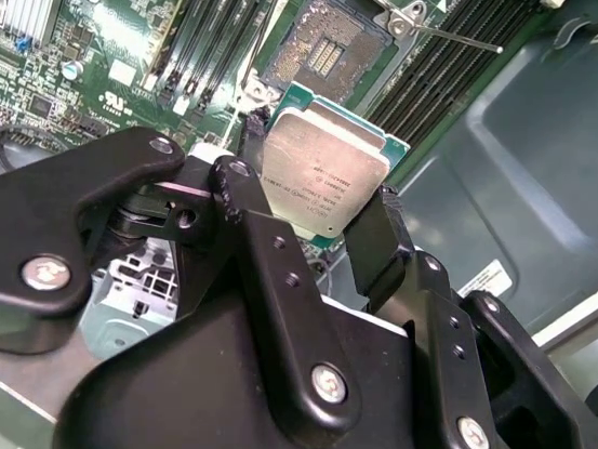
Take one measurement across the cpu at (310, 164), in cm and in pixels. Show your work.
Physical size ≈ 4.3 cm
Edge pixels: (265, 138), (370, 198)
Size in the image = √((370 − 265)² + (198 − 138)²) = 121 px
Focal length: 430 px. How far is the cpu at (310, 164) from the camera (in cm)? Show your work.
Distance from the camera = focal length × physical size ÷ size in the image = 430 × 4.3 ÷ 121 = 15.3 cm
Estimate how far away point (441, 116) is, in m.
0.26
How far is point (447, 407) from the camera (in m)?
0.07
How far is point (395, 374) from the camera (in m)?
0.08
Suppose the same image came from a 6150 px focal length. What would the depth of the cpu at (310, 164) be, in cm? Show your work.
Distance from the camera = focal length × physical size ÷ size in the image = 6150 × 4.3 ÷ 121 = 218.6 cm
